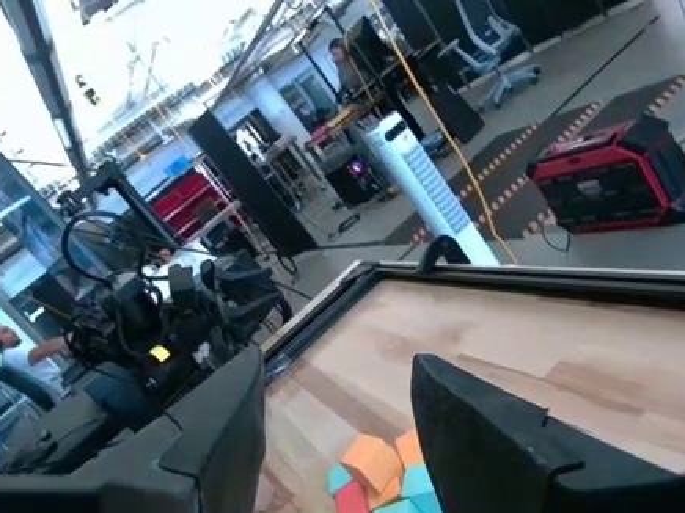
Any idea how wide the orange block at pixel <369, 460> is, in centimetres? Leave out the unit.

4

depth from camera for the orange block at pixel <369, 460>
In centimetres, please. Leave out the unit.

39

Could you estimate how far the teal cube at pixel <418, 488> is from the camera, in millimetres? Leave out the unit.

368

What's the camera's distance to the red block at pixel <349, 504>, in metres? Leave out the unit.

0.40

